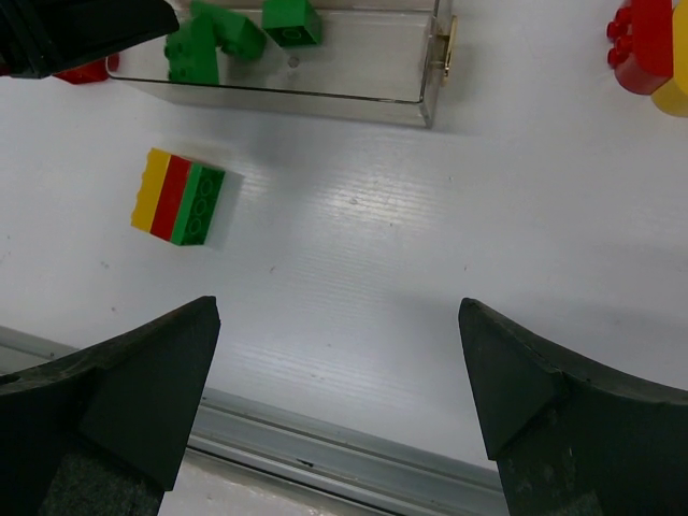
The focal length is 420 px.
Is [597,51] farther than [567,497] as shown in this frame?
Yes

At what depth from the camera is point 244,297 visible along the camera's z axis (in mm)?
337

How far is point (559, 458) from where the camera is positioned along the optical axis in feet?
0.251

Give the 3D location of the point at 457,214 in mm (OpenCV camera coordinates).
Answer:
(71, -28, 290)

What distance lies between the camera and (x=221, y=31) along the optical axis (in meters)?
0.293

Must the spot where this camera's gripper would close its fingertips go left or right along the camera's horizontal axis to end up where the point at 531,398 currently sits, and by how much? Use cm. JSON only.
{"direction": "right", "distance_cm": 4.3}

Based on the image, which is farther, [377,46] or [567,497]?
[377,46]

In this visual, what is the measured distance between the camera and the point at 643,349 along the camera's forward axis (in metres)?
0.263

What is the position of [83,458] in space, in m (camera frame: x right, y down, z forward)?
(-0.050, 0.038, 0.077)

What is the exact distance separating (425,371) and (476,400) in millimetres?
176

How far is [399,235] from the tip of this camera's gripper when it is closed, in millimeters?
160

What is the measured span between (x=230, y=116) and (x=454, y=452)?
0.995 feet

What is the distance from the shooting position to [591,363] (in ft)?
0.290

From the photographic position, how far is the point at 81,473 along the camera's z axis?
0.251ft

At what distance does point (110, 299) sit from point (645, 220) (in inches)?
16.48

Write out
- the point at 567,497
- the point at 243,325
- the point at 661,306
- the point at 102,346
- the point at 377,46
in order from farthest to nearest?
the point at 243,325, the point at 377,46, the point at 661,306, the point at 102,346, the point at 567,497

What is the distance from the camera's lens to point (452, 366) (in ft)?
0.968

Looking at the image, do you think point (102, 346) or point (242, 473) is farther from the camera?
point (242, 473)

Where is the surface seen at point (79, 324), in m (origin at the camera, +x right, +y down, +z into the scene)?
(-0.252, 0.063, 0.384)

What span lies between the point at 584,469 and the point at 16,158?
500 mm

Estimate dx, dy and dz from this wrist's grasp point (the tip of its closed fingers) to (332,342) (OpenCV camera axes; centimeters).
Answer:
(-1.0, 4.7, 16.9)

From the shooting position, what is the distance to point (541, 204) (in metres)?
0.275

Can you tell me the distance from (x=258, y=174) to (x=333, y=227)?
0.074 metres

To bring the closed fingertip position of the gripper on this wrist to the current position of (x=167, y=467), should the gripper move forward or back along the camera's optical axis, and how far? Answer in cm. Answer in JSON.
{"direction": "back", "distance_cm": 3.8}

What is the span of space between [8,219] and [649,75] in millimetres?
530

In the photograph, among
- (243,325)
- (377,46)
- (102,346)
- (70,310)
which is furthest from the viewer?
(70,310)

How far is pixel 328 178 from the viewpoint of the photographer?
0.314 m
